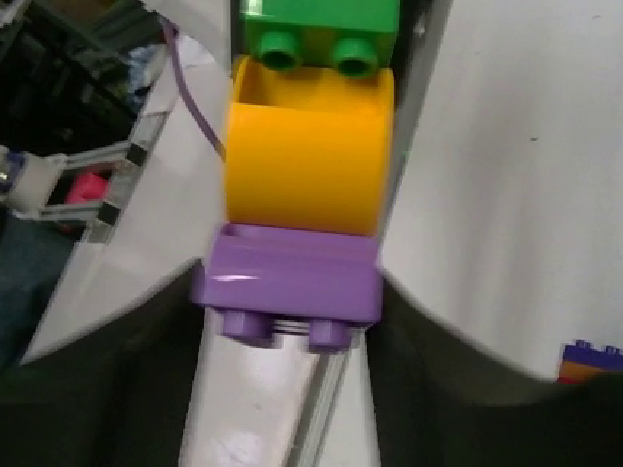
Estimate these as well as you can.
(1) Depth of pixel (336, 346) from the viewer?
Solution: 102 mm
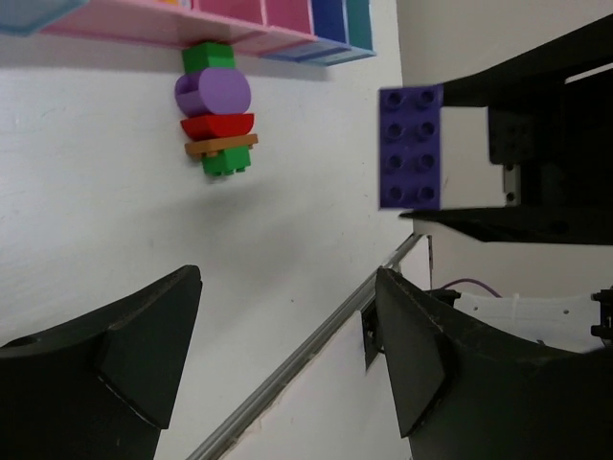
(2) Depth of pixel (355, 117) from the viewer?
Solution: 602 mm
